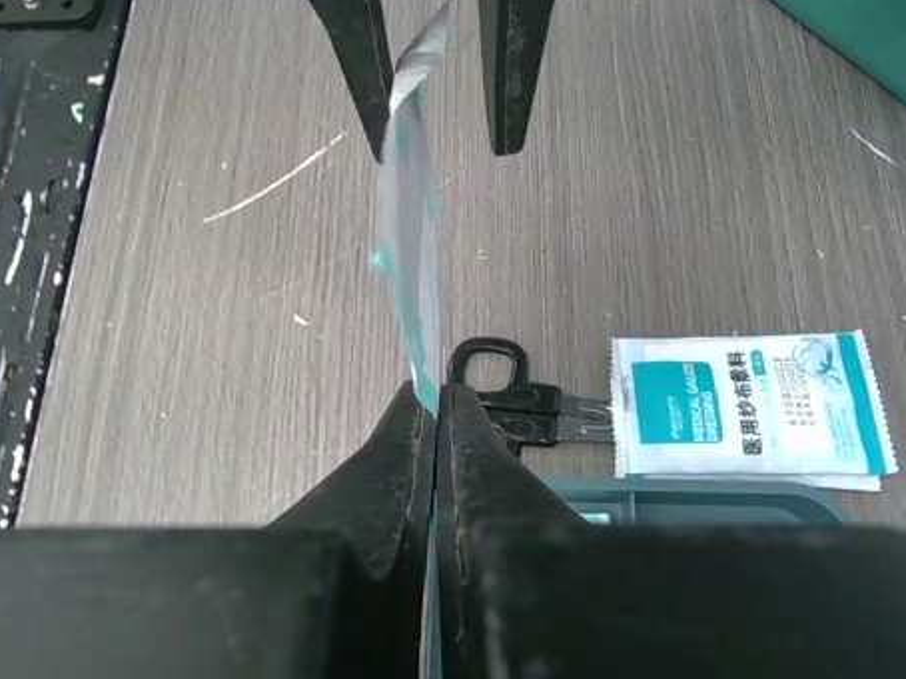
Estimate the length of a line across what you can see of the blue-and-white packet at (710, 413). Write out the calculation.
True size ≈ 10.4 cm
Edges: (616, 416), (883, 409)
Apparent size = sqrt((883 - 616)^2 + (416 - 409)^2) = 267 px
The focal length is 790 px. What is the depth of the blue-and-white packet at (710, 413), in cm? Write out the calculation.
Depth = focal length * true size / apparent size = 790 * 10.4 / 267 = 30.8 cm
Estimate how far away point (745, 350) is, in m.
0.318
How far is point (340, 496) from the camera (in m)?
0.090
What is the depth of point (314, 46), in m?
0.405
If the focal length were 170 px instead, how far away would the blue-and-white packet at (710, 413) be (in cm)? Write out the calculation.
Depth = focal length * true size / apparent size = 170 * 10.4 / 267 = 6.6 cm
